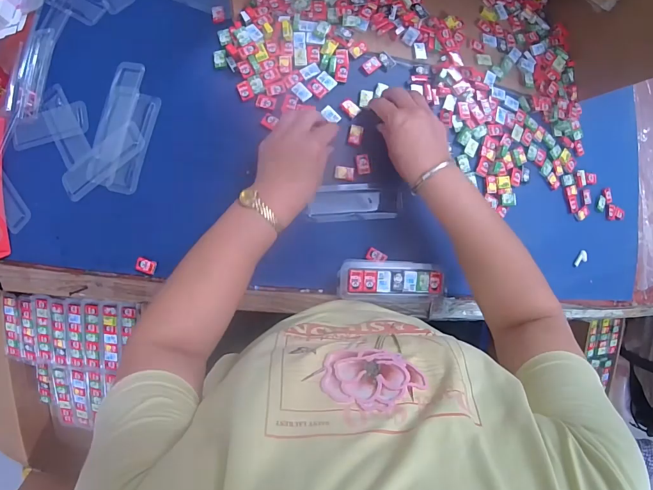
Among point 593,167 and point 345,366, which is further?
point 593,167

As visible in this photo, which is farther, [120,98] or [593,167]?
[593,167]

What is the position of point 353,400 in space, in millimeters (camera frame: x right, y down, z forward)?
(19, 106, 256)

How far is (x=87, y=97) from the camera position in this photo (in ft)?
1.492

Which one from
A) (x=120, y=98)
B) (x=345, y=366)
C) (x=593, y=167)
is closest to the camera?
(x=345, y=366)

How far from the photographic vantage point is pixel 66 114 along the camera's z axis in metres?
0.452

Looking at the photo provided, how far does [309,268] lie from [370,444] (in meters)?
0.322

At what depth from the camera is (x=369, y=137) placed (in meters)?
0.514

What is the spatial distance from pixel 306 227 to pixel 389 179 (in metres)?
0.131

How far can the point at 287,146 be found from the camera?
42.2cm

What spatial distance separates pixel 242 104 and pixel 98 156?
8.27 inches

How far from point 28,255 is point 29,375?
15.35 inches

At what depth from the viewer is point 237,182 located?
19.58 inches

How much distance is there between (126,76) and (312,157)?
0.296m

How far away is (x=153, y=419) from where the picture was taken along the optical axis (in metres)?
0.242

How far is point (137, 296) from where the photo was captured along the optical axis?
46.0 cm

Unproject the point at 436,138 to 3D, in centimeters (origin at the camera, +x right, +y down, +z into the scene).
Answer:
(12.8, -12.3, 43.5)

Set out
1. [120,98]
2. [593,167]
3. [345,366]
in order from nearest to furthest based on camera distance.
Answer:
[345,366] < [120,98] < [593,167]

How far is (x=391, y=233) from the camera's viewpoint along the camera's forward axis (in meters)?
0.539

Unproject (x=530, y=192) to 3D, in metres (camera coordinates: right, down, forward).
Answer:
(0.317, -0.081, 0.548)

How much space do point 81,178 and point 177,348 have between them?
30.6 cm

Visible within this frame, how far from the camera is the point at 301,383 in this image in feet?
0.875
